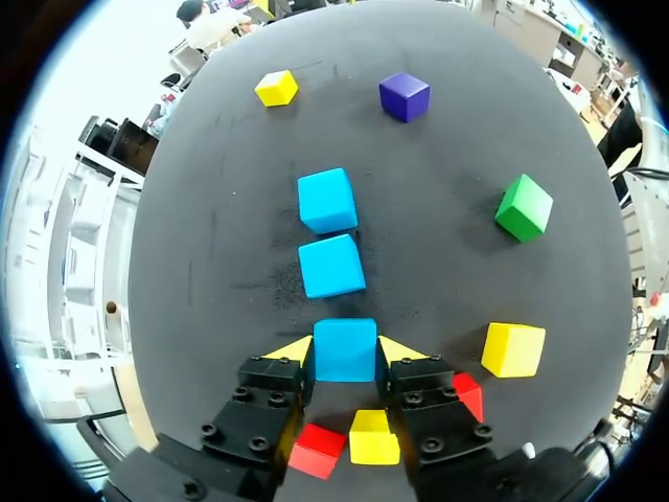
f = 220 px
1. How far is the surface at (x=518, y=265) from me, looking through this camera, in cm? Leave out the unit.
12.1
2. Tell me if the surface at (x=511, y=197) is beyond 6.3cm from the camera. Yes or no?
Yes.
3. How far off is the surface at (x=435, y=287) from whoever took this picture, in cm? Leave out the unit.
13.2
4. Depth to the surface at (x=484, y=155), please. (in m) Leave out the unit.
0.139
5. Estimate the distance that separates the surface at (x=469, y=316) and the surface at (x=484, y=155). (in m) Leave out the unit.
0.127
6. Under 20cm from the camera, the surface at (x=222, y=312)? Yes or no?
Yes.
